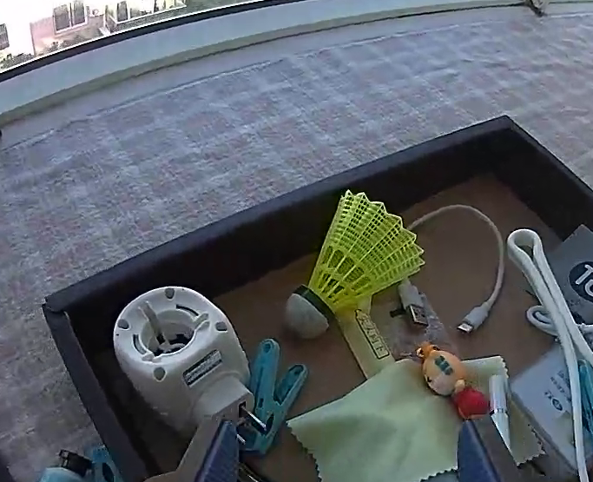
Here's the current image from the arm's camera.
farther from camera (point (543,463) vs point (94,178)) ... Point (94,178).
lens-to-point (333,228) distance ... 30 centimetres.
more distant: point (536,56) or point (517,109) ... Point (536,56).
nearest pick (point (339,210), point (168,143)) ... Point (339,210).
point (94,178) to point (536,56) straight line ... 53 centimetres.
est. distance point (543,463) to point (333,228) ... 17 centimetres.
